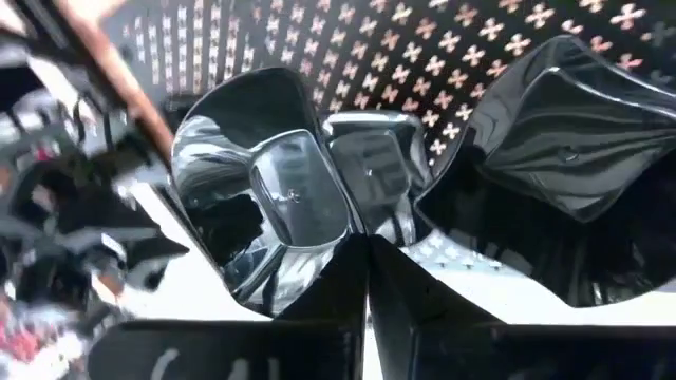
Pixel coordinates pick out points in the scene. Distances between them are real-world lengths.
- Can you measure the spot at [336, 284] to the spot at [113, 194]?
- Looks like 0.341 m.
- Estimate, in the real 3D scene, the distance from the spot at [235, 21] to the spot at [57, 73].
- Close to 0.459 m.
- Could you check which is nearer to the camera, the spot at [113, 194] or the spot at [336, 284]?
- It looks like the spot at [336, 284] is nearer.
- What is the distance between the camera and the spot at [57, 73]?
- It's 0.476 m away.
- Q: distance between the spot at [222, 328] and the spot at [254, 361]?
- My estimate is 0.005 m.
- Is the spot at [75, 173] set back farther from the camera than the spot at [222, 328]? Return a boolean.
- true
